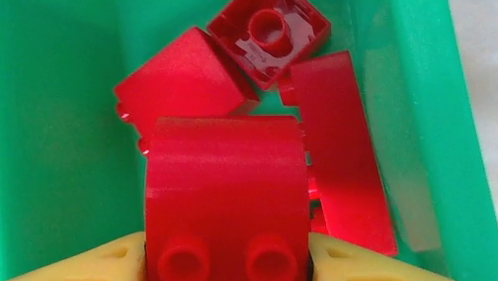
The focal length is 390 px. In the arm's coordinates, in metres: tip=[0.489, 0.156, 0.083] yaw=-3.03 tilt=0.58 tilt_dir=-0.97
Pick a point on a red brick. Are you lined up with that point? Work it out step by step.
Red brick: pixel (224, 202)
Where the gripper would land: (229, 253)
Offset right in the image ≈ 0.006 m
Offset up in the image ≈ 0.016 m
Image right, in the arm's axes = (cos(yaw), sin(yaw)) = (cos(-3.03), sin(-3.03)) = (-0.994, -0.111)
Image up, in the arm's axes = (-sin(yaw), cos(yaw)) = (0.111, -0.994)
Move = offset right · image right + offset up · image up = 0.006 · (-0.994, -0.111) + 0.016 · (0.111, -0.994) = (-0.004, -0.017) m
Goal = tip + move = (0.489, 0.156) + (-0.004, -0.017) = (0.485, 0.139) m
Length of the move = √((-0.004)² + (-0.017)²) = 0.017 m
Lined up (within 0.02 m)? 0.017 < 0.02, so yes
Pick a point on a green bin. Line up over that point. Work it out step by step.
Green bin: pixel (29, 23)
Where the gripper would land: (229, 253)
Offset right in the image ≈ -0.064 m
Offset up in the image ≈ 0.063 m
Image right, in the arm's axes = (cos(yaw), sin(yaw)) = (cos(-3.03), sin(-3.03)) = (-0.994, -0.111)
Image up, in the arm's axes = (-sin(yaw), cos(yaw)) = (0.111, -0.994)
Move = offset right · image right + offset up · image up = -0.064 · (-0.994, -0.111) + 0.063 · (0.111, -0.994) = (0.071, -0.056) m
Goal = tip + move = (0.489, 0.156) + (0.071, -0.056) = (0.560, 0.100) m
Length of the move = √(0.071² + (-0.056)²) = 0.090 m
Lined up to begin with (within 0.02 m)? 0.090 ≥ 0.02, so no
